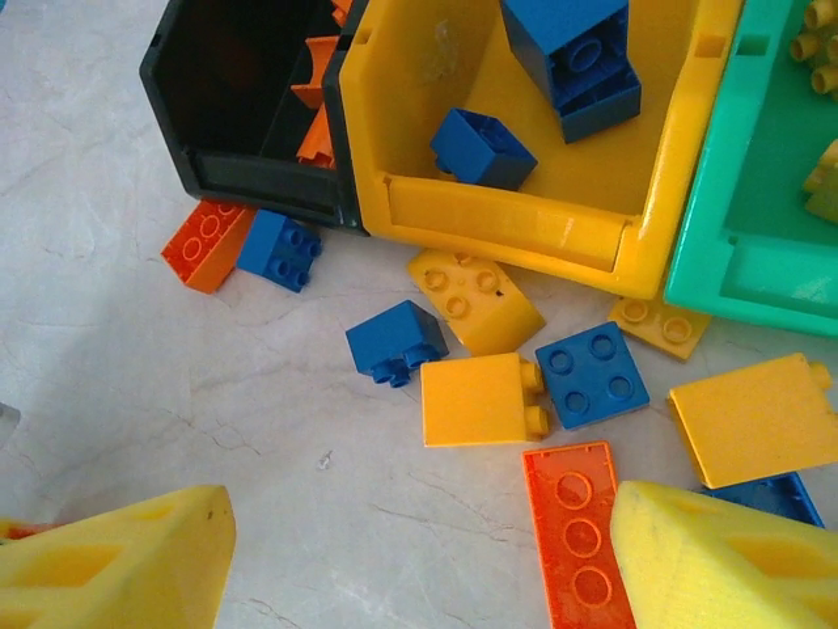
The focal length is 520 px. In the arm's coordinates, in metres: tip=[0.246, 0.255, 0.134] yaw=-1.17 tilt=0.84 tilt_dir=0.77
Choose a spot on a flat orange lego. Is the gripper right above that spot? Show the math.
Flat orange lego: pixel (572, 523)
Spot straight below the gripper: (530, 493)
Error right in the image ~ 0.013 m
Error up in the image ~ -0.011 m
Image right, in the arm's axes = (cos(yaw), sin(yaw)) = (cos(-1.17), sin(-1.17)) = (0.390, -0.921)
Image up, in the arm's axes = (-sin(yaw), cos(yaw)) = (0.921, 0.390)
Move = error right * image right + error up * image up = 0.013 * (0.390, -0.921) + (-0.011) * (0.921, 0.390) = (-0.005, -0.016) m
New position = tip + move = (0.246, 0.255) + (-0.005, -0.016) = (0.241, 0.239) m
Distance to move = sqrt((-0.005)**2 + (-0.016)**2) = 0.017 m
Lined up (within 0.02 m)? 0.017 < 0.02, so yes
